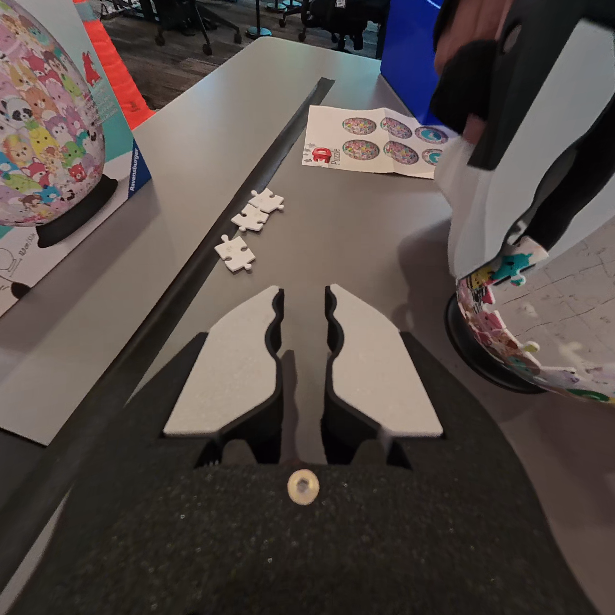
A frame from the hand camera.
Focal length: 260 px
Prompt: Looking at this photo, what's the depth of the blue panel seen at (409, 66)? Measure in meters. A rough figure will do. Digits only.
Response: 0.37

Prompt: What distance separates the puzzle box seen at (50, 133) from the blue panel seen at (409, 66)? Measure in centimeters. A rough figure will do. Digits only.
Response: 44

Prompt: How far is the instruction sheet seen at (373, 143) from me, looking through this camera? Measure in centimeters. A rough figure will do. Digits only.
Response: 33

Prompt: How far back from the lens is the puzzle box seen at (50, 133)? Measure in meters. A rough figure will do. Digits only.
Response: 0.17

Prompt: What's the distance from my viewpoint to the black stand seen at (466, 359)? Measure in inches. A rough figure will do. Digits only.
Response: 7

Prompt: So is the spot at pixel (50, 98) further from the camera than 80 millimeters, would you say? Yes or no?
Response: Yes.

